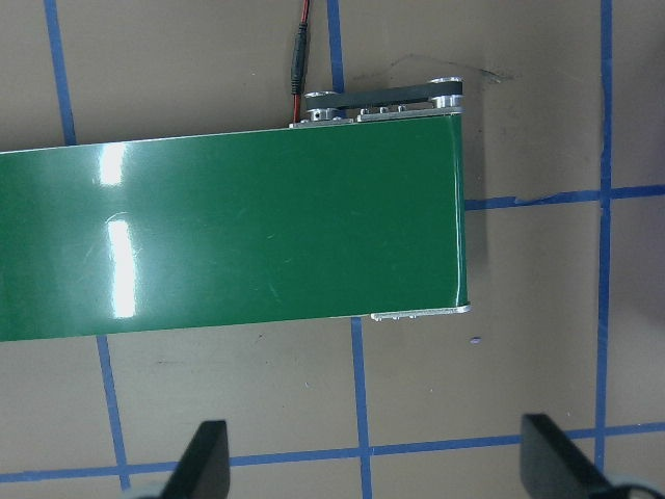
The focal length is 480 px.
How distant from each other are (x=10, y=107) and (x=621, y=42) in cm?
54.2

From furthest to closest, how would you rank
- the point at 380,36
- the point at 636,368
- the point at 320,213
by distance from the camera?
1. the point at 636,368
2. the point at 380,36
3. the point at 320,213

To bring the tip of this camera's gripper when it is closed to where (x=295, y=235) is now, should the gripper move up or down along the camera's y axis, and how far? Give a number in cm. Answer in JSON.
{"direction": "up", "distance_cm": 6.9}

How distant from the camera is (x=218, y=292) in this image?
388 mm

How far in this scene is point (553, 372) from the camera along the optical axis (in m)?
0.471

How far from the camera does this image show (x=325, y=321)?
0.458 meters

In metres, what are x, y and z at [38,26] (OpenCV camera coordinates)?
(-0.259, -0.190, 0.412)

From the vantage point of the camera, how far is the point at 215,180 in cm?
37.5

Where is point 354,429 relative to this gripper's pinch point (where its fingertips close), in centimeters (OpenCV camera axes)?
(0.5, 12.3, 31.9)

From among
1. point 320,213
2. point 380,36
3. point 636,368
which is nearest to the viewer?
point 320,213

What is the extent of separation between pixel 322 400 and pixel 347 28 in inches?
13.62

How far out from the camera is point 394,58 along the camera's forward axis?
0.420 metres

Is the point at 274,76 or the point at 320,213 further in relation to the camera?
the point at 274,76

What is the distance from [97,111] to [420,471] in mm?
462

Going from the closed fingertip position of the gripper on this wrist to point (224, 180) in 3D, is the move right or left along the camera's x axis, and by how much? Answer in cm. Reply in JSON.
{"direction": "left", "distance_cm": 10.0}

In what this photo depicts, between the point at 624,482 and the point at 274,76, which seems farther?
the point at 624,482

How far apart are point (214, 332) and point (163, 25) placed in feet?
0.913

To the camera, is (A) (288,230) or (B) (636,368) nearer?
(A) (288,230)

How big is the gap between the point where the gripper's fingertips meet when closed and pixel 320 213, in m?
0.238

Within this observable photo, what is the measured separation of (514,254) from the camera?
45.0 centimetres

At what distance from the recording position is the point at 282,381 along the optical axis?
0.469 m

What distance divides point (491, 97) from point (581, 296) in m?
0.207

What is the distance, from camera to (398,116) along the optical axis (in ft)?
1.191

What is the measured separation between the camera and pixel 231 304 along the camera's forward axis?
0.389 m

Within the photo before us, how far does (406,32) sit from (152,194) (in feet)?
0.834

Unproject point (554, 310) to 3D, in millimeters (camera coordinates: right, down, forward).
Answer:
(207, 61, 460)

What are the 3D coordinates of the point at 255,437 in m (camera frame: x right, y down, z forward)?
(-0.083, 0.190, 0.479)
